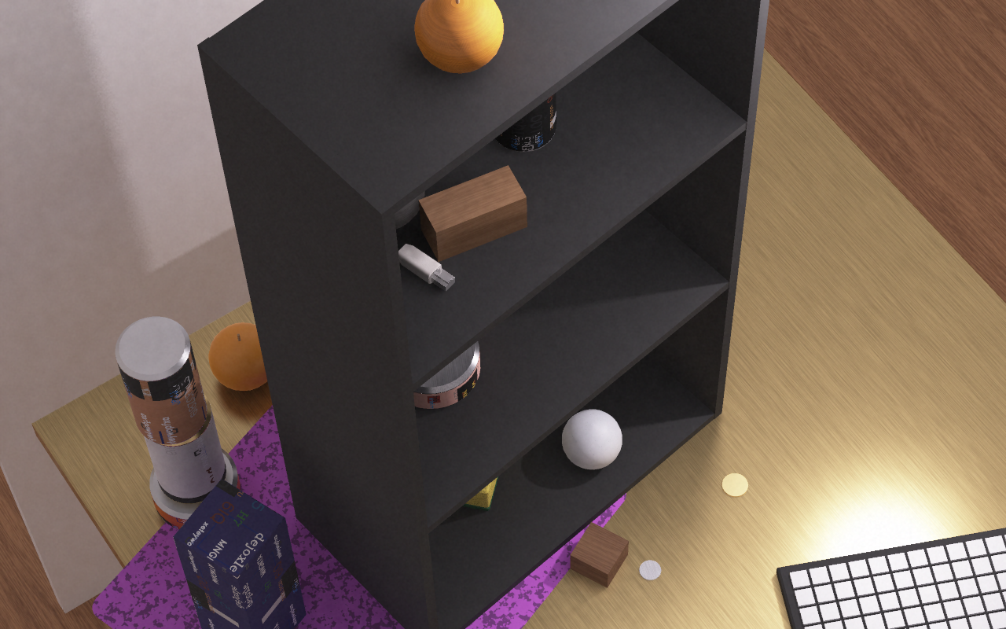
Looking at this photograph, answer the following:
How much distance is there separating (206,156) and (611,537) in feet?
2.213

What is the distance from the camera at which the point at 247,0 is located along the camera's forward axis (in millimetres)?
2425

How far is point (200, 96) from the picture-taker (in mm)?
2495

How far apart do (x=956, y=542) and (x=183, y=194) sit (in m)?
0.935

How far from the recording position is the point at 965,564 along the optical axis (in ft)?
7.275

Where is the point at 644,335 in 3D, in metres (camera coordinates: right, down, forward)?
(0.126, 0.018, 2.086)

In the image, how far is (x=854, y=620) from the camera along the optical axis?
2189 mm

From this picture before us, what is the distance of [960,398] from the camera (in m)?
2.333

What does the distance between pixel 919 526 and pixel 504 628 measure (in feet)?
1.346

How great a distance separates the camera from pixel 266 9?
167.8 cm

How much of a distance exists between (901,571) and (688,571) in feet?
0.655

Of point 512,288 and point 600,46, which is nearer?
point 600,46

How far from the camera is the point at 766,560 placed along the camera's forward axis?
224.3 cm

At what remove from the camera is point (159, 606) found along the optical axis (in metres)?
2.231

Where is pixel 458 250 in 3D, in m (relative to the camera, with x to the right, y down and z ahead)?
(-0.035, -0.050, 1.845)

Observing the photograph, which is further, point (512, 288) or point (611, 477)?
point (611, 477)

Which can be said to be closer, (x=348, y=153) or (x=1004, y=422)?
(x=348, y=153)

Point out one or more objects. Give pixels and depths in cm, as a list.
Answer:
- block (473, 213): 182.0 cm
